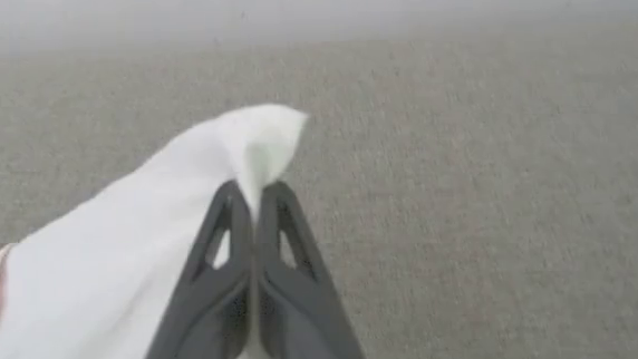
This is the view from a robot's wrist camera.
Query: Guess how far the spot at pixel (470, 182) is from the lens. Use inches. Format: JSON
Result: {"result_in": 10.9}
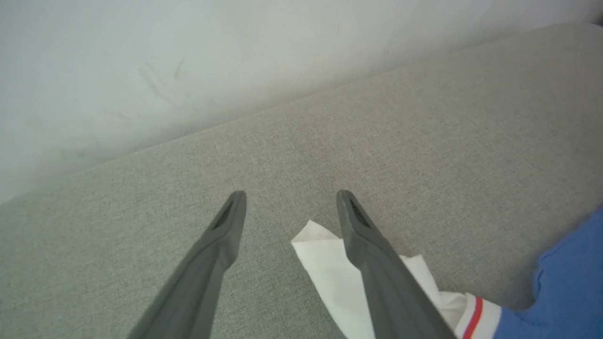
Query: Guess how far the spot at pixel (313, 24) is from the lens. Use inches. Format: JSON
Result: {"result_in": 11.8}
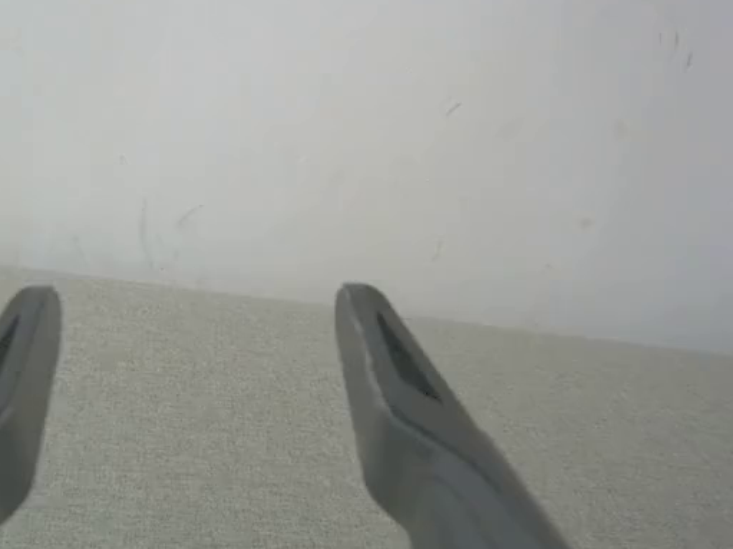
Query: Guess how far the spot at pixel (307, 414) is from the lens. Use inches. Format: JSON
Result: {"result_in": 14.7}
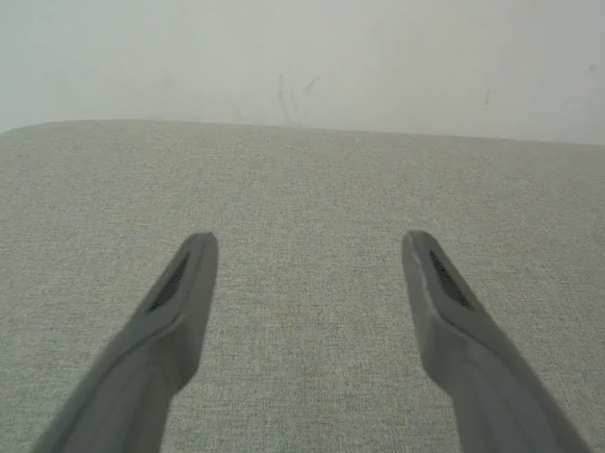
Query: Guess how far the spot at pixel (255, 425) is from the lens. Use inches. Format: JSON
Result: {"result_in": 8.1}
